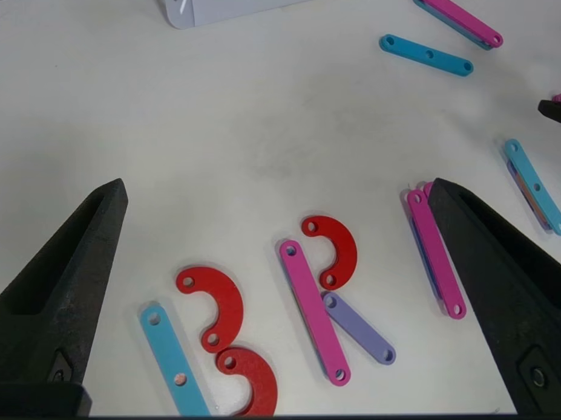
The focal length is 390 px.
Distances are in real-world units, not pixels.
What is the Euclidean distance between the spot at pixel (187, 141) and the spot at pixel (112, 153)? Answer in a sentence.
That's roughly 6.6 centimeters.

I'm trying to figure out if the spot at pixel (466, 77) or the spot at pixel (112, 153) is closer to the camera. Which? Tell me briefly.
Going with the spot at pixel (112, 153).

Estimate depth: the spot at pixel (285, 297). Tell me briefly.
Roughly 34.4 centimeters from the viewpoint.

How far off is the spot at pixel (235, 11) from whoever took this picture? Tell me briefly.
Depth: 38.4 centimeters.

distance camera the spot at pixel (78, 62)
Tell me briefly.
About 33.0 centimeters.

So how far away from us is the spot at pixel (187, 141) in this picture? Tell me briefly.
34.5 centimeters or so.

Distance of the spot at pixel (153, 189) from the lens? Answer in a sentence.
I'd say 32.7 centimeters.

